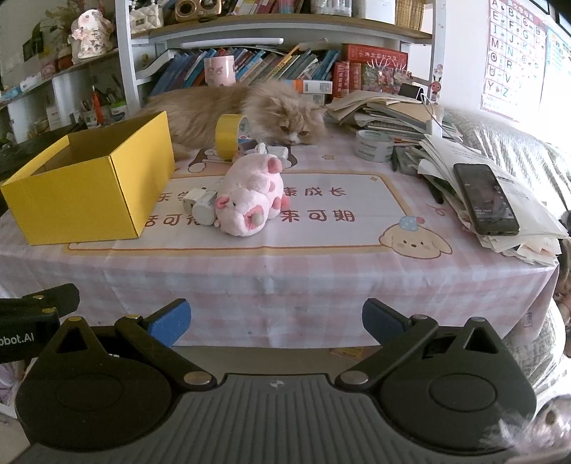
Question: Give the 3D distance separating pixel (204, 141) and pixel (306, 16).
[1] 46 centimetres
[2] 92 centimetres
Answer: 1

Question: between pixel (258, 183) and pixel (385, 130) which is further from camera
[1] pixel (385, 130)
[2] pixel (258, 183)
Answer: 1

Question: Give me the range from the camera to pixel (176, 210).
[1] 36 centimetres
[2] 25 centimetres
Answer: 1

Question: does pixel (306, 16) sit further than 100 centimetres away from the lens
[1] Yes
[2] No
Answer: 2

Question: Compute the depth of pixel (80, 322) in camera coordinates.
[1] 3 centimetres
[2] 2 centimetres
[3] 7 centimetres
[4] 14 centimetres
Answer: 3

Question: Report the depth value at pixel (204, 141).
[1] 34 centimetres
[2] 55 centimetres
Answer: 2

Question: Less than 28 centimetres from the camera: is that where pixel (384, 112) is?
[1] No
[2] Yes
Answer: 1

